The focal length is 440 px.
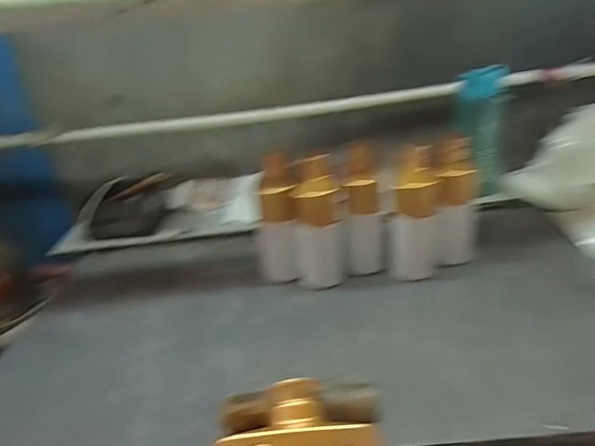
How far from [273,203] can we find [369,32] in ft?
1.573

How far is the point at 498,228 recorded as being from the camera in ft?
2.871

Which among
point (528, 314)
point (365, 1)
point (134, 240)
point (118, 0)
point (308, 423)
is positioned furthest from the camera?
point (365, 1)

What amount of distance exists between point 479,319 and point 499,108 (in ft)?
1.189

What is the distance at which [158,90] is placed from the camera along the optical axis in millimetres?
851

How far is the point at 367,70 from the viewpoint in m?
0.875

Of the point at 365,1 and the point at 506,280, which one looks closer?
the point at 506,280

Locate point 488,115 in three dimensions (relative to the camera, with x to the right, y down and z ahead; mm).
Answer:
(309, -173, 692)

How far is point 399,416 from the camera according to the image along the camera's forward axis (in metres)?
0.403

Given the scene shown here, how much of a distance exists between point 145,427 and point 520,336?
15.98 inches

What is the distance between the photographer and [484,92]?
2.230 feet

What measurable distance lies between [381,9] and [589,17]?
0.385m

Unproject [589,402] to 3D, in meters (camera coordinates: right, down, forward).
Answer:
(0.281, 0.173, 0.408)

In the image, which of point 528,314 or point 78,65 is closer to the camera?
point 528,314

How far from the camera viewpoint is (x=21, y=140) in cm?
77.6

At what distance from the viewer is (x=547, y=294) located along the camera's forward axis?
0.526m

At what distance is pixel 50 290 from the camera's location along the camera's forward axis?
36.78 inches

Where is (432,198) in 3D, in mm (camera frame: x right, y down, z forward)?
(171, -30, 546)

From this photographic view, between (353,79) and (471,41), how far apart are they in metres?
0.244

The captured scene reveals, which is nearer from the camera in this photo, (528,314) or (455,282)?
(528,314)

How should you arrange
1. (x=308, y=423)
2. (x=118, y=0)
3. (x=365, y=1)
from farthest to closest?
1. (x=365, y=1)
2. (x=118, y=0)
3. (x=308, y=423)

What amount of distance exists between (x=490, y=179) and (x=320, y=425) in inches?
22.13

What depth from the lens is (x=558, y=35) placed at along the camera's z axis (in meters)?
0.809
